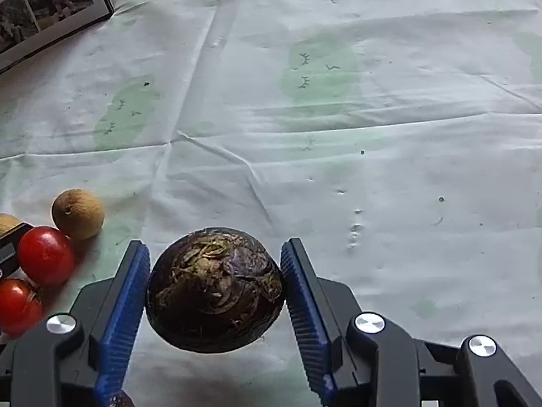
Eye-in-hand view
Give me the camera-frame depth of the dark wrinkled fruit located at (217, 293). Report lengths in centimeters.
Around 9.9 centimeters.
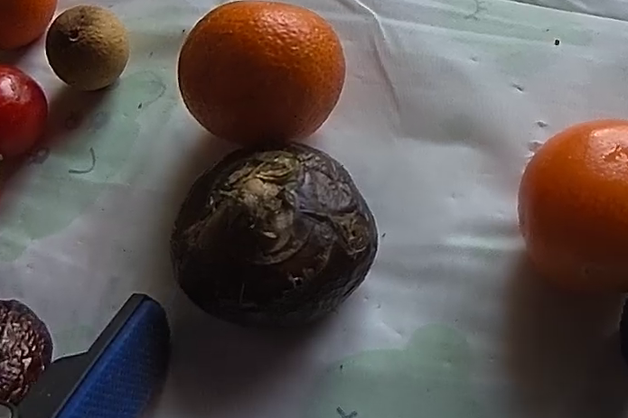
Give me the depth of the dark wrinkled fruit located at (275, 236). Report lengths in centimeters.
Around 10.0 centimeters.
